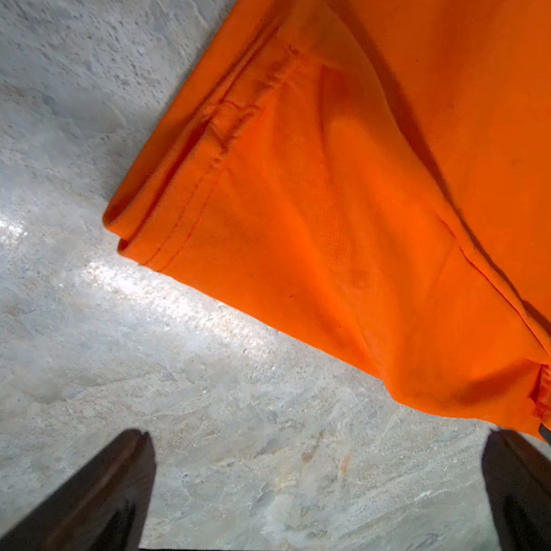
The side-to-side move that centers the gripper on the shirt at (449, 143) is 7 centimeters to the right.
Looking through the wrist camera, the vertical separation between the gripper's forward line and the shirt at (449, 143) is 5 centimeters up.
